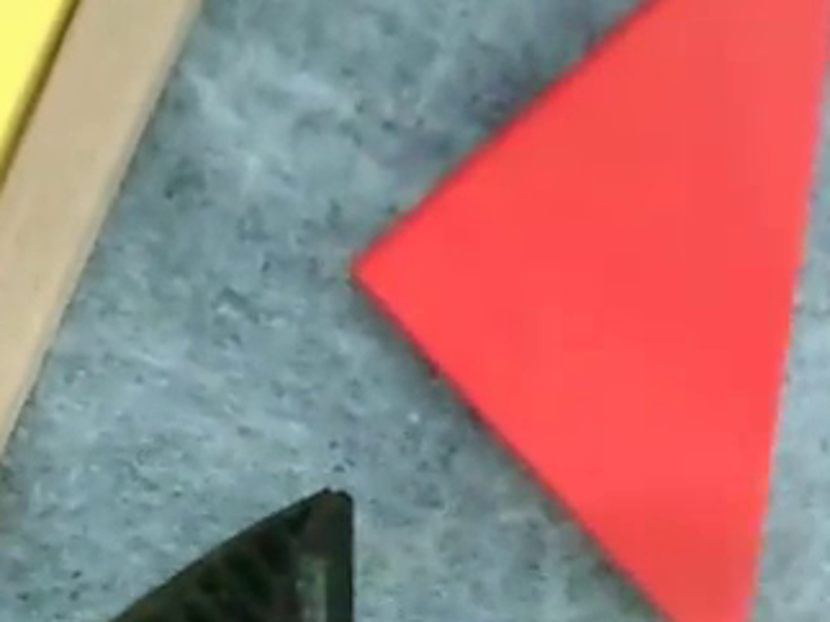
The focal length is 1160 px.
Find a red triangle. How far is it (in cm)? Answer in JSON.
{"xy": [594, 276], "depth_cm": 12.7}
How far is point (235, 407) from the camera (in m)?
0.145
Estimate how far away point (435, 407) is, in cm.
14.4
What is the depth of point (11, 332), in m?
0.134
